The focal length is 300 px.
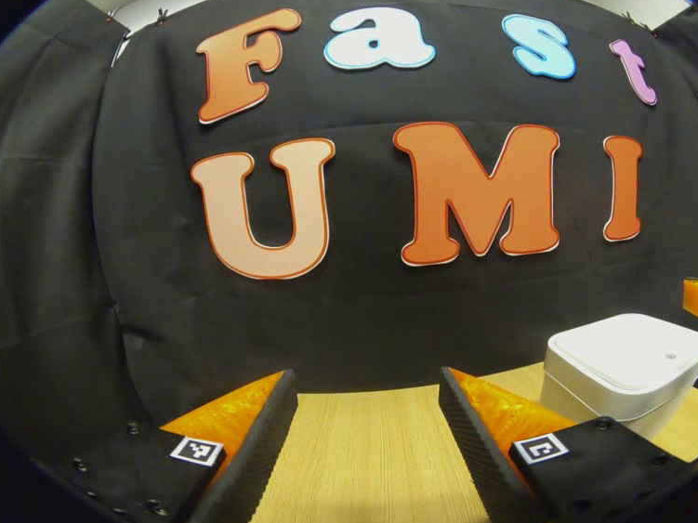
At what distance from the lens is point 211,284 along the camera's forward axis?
22.38 inches

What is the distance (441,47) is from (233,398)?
669mm

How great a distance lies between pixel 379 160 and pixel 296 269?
268 mm

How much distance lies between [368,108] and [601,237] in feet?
1.963

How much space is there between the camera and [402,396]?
1.983ft

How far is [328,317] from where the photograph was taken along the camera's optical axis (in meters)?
0.567

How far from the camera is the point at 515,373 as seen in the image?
0.579 metres

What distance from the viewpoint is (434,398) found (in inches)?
22.66

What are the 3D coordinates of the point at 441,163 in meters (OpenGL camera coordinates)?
(0.162, 0.195, -0.477)

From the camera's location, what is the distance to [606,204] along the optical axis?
18.63 inches

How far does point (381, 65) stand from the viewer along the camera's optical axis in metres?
0.438

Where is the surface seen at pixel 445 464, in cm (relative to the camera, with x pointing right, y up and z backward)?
(15.2, -38.9, -36.6)

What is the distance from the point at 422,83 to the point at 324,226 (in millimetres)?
356

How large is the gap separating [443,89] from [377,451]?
2.492ft

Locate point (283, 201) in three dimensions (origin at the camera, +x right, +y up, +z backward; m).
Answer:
(-0.120, 0.122, -0.515)

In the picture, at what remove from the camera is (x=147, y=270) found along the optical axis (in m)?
0.528

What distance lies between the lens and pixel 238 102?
1.546ft

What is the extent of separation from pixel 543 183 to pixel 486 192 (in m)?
0.136
